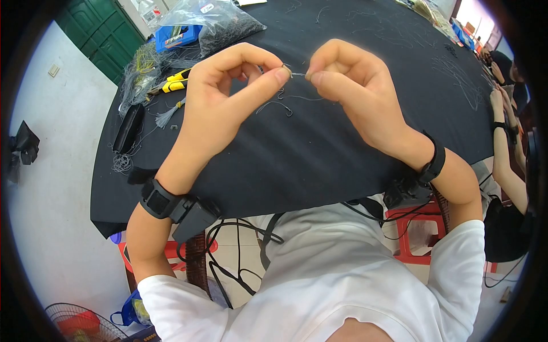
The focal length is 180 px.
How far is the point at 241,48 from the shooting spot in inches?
4.07

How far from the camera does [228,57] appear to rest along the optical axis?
0.105 meters

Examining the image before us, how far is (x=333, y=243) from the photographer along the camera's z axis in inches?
11.22

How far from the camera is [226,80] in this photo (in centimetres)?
14.3

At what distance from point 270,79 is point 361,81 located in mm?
80

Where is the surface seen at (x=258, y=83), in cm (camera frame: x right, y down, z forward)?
(-1.0, -6.1, 10.9)

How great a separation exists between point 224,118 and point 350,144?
0.162 meters

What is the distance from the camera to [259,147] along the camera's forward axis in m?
0.220

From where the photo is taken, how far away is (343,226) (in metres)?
0.308

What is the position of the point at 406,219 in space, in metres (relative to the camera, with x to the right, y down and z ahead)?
(0.688, 0.247, 0.682)

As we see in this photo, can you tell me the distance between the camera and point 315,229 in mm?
314

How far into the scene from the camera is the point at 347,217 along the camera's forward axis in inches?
12.54

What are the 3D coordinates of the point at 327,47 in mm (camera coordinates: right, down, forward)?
(43, -100, 109)

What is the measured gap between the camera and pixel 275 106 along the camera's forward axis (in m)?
0.235
